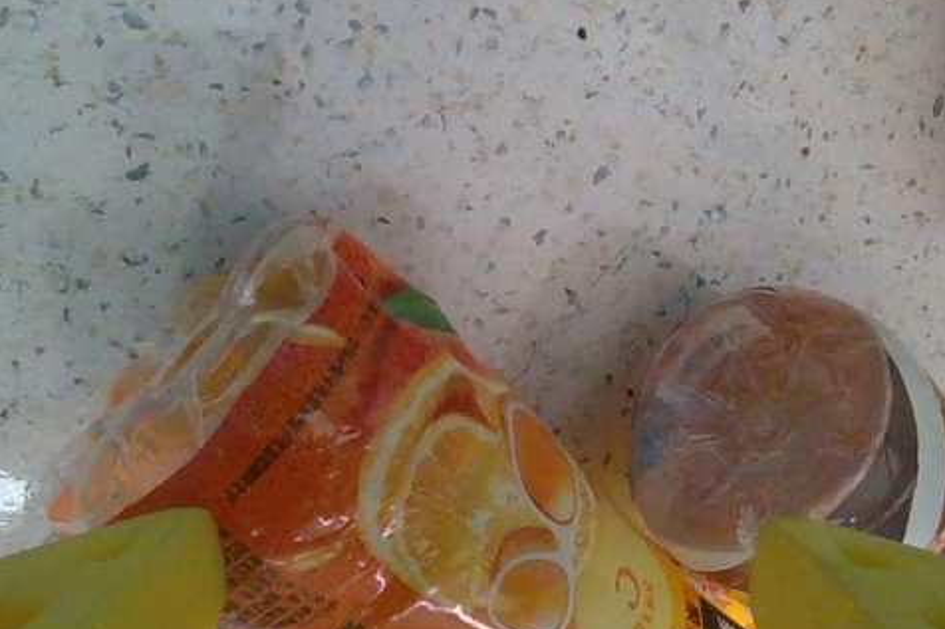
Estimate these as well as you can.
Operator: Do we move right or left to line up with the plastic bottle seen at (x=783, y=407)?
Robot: Right, that's it.
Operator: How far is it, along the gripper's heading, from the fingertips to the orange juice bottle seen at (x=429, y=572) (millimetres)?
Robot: About 6 millimetres, forward only.
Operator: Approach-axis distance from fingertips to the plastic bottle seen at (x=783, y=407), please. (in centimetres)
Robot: Something like 4.7 centimetres.
